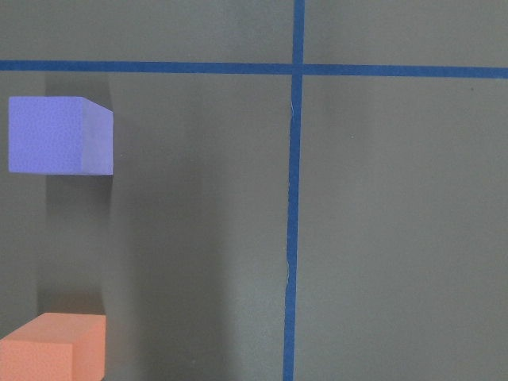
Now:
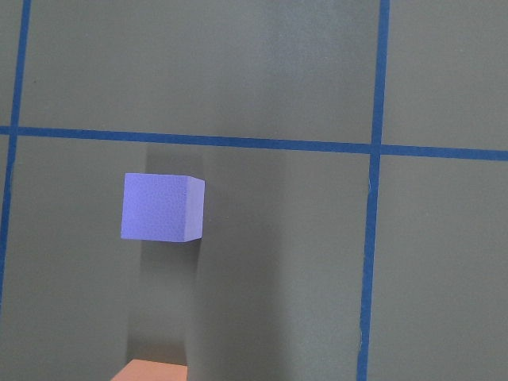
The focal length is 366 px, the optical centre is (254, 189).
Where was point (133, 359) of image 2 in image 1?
[45, 313]
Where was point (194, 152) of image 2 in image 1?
[99, 80]
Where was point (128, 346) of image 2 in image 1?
[39, 298]
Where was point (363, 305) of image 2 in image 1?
[289, 236]
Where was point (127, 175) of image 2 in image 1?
[11, 99]
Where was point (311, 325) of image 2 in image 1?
[236, 260]
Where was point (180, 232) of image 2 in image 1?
[76, 161]
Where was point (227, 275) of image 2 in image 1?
[143, 213]
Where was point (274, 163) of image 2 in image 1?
[189, 89]
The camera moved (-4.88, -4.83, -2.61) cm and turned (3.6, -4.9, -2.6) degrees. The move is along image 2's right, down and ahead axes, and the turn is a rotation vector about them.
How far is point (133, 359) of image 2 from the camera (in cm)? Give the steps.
In image 1: (45, 313)
Lens distortion: small
With the camera's turn undone = (45, 313) rotated by (-3.6, 4.9, 2.6) degrees = (75, 324)
Disparity in x = 75 - 133 = -58 px
Pixels from centre = 75 - 254 = -179 px
Depth = (focal length × move right - pixels from centre × move ahead) / disparity = (366 × (-4.88) - (-179) × (-2.61)) / (-58) = (-1786.08 - 467.19) / (-58) = -2253.27 / (-58) = 38.8 cm
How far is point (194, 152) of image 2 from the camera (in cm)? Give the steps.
In image 1: (99, 80)
Lens distortion: small
With the camera's turn undone = (99, 80) rotated by (-3.6, 4.9, 2.6) degrees = (141, 102)
Disparity in x = 141 - 194 = -53 px
Pixels from centre = 141 - 254 = -113 px
Depth = (focal length × move right - pixels from centre × move ahead) / disparity = (366 × (-4.88) - (-113) × (-2.61)) / (-53) = (-1786.08 - 294.93) / (-53) = -2081.01 / (-53) = 39.3 cm
